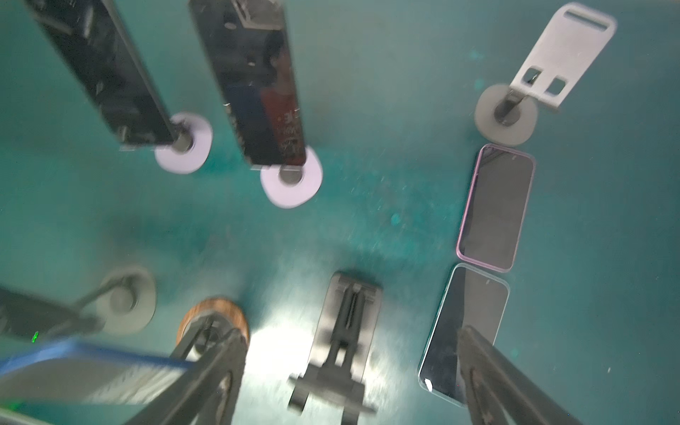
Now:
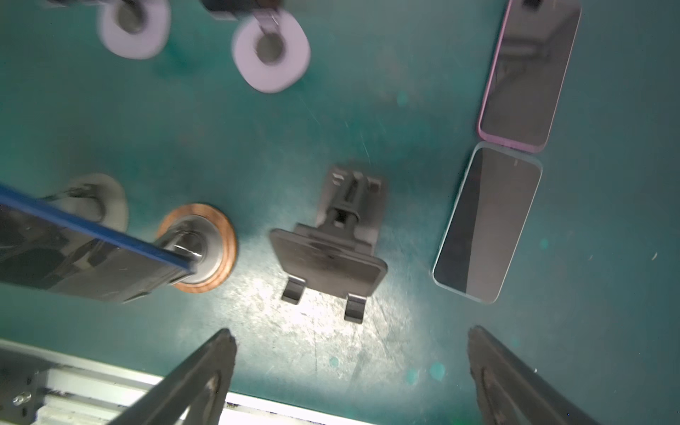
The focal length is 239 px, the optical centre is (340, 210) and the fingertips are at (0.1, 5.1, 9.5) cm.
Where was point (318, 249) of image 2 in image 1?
[323, 391]
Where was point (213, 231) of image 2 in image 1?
[229, 325]
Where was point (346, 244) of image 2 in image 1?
[345, 384]
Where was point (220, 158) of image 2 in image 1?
[241, 259]
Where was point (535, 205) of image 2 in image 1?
[504, 318]
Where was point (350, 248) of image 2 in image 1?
[348, 392]
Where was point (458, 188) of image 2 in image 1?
[440, 299]
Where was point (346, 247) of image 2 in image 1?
[345, 390]
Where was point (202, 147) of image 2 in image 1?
[227, 248]
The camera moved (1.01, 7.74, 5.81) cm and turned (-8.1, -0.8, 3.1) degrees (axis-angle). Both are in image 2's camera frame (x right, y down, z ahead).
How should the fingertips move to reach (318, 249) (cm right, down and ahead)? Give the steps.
In image 1: (323, 391)
Lens distortion: small, but non-square pixels can throw off triangulation
Depth ≈ 13.6 cm
Right of the camera = (x − centre x) × depth ÷ focal length = (318 − 340) × 13.6 ÷ 239 = -1.3 cm
Down from the camera = (y − centre y) × depth ÷ focal length = (249 − 210) × 13.6 ÷ 239 = 2.2 cm
Offset = (right, down, depth) − fingertips = (-1.3, 2.2, 13.6) − (0.1, 5.1, 9.5) = (-1.4, -2.9, 4.1) cm
Would closing now pinch that exact spot? no
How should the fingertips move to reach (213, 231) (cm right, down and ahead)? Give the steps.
In image 1: (229, 325)
Lens distortion: small, but non-square pixels can throw off triangulation
Depth ≈ 26.3 cm
Right of the camera ≈ -14.1 cm
Down from the camera ≈ 2.1 cm
Offset = (right, down, depth) − fingertips = (-14.1, 2.1, 26.3) − (0.1, 5.1, 9.5) = (-14.2, -3.0, 16.8) cm
Would closing now pinch that exact spot? no
